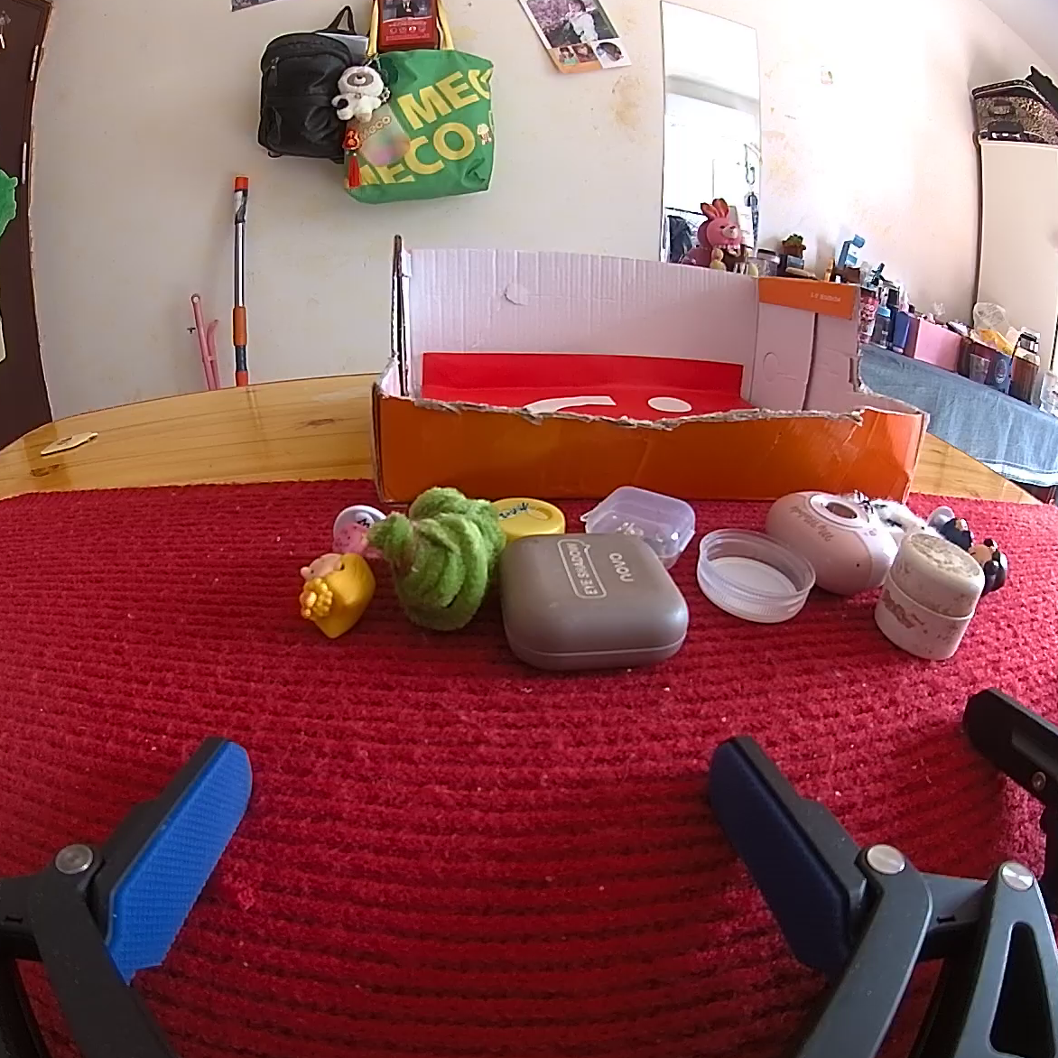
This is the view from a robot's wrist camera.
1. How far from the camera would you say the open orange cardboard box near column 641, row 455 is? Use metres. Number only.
0.203
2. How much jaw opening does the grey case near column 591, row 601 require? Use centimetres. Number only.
4.6
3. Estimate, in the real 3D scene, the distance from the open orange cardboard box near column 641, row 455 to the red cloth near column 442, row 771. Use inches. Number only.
5.7
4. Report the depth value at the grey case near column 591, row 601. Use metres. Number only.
0.131
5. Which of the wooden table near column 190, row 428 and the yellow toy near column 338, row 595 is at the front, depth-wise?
yellow toy
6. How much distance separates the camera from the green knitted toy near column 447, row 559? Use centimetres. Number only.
14.2
